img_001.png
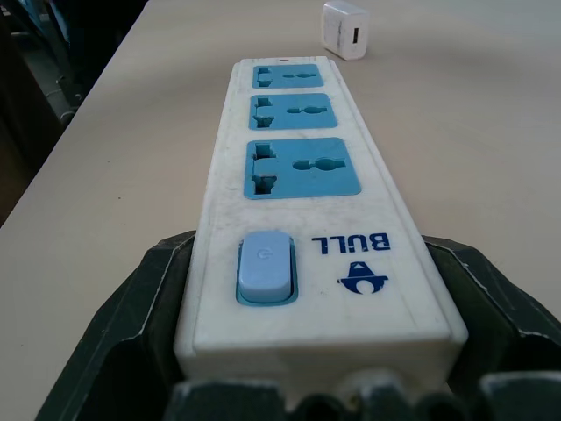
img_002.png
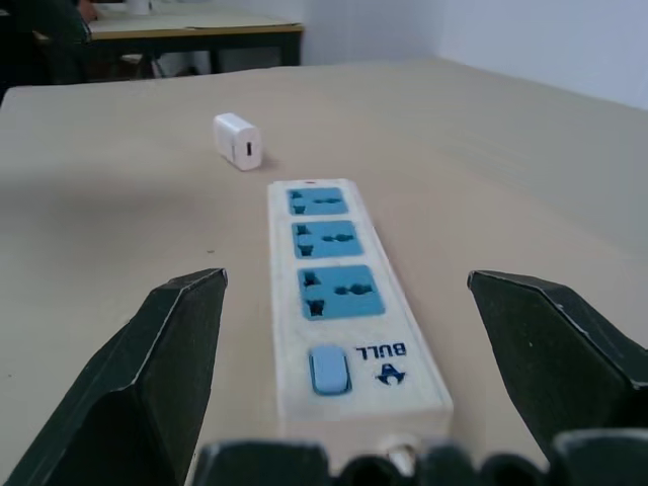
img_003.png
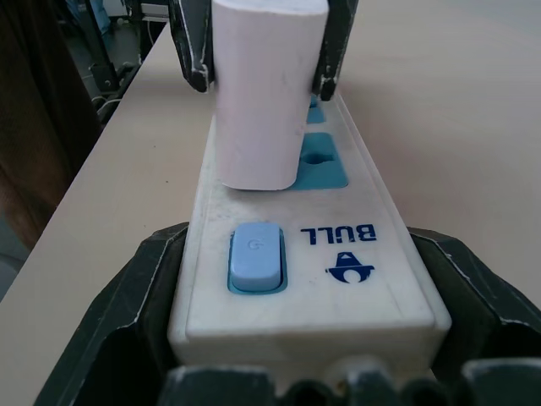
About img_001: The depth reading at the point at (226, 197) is 0.091 metres.
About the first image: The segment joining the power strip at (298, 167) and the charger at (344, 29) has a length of 0.208 metres.
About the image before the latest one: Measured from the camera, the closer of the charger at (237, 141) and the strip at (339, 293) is the strip.
